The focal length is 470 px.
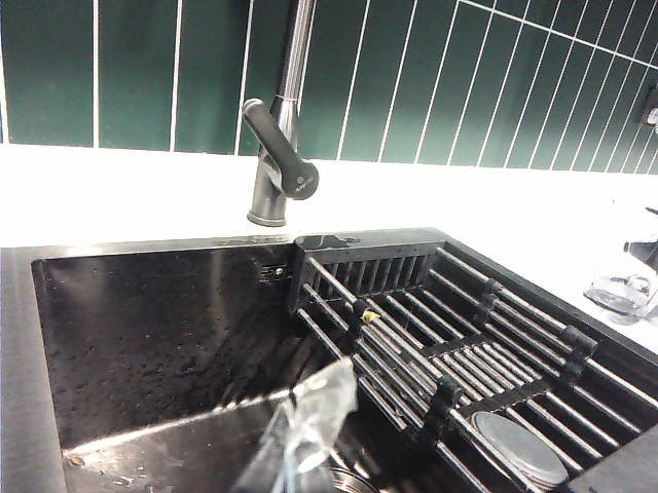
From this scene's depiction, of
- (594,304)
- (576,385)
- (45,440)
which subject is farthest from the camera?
(594,304)

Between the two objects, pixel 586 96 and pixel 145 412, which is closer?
pixel 145 412

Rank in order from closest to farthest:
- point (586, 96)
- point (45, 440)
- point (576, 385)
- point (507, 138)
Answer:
point (45, 440), point (576, 385), point (507, 138), point (586, 96)

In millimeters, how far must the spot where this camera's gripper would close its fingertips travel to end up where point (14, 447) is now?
190

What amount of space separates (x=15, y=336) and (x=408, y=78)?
569 millimetres

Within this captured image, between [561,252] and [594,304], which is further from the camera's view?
[561,252]

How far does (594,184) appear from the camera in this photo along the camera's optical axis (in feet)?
3.445

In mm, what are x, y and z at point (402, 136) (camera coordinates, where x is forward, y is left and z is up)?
(708, -98, 170)

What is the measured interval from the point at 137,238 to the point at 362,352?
23.8 centimetres

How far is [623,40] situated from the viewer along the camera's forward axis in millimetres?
911

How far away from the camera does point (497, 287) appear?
1.716 feet

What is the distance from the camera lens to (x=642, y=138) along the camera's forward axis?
3.648ft

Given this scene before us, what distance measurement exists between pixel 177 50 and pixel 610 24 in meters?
0.798

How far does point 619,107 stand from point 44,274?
109.4cm

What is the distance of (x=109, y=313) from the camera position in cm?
41.6

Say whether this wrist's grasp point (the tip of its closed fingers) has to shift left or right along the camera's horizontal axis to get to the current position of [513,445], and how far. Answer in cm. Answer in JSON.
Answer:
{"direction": "right", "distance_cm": 14.1}

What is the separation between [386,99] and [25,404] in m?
0.564

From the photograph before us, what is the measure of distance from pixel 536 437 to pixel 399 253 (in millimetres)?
249

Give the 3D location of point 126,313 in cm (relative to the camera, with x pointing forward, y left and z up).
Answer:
(42.6, 19.2, -6.0)

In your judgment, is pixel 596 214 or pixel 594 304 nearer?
pixel 594 304

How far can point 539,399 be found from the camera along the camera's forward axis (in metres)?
0.456

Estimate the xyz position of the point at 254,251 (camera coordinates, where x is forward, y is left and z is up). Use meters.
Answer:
(0.475, 0.085, -0.003)

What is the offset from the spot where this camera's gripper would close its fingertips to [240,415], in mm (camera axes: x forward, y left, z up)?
(438, 102, -153)

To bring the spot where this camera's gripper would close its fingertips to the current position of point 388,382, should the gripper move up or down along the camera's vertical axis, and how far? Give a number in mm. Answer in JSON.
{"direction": "down", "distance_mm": 79}

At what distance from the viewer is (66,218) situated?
45.7cm

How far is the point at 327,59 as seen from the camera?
1.930 ft

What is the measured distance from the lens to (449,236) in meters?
0.617
